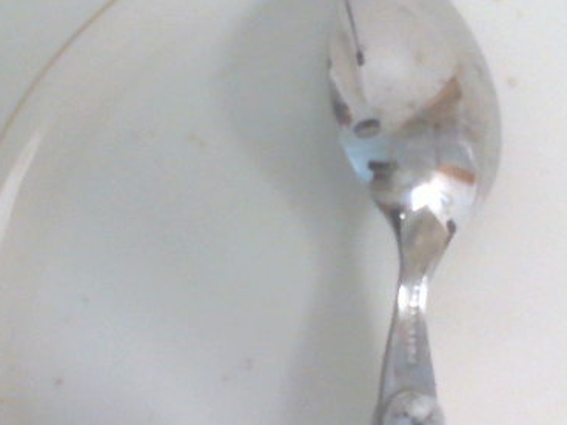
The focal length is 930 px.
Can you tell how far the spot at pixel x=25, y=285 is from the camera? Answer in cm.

16.9 cm

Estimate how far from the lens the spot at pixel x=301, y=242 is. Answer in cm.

17.4 cm

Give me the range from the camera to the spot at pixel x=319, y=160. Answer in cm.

17.5 cm

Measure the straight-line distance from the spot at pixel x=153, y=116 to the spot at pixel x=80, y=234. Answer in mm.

26 mm

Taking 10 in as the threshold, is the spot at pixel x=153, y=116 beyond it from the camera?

no

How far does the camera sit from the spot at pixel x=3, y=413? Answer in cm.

16.6 cm

